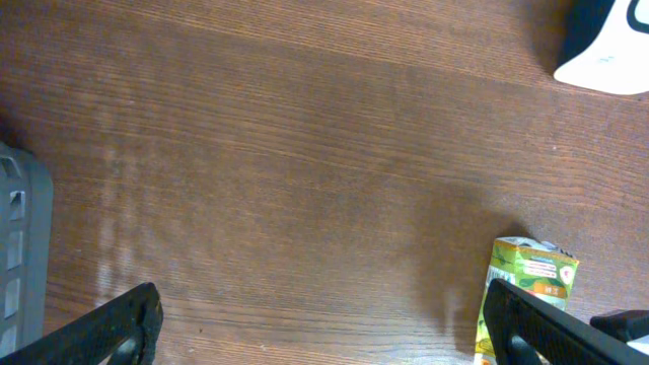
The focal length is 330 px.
If the robot turned its wrist camera as little as possible so that the grey basket at (25, 181) ended up dead centre, would it turn left or right?
left

Suppose a check flags an error unless the green packet at (530, 263) sits right of the gripper from the camera's view. Would the check pass?
yes

Relative to the gripper in the camera image, which side does the green packet at (530, 263) leave unoccupied, left or right?
left

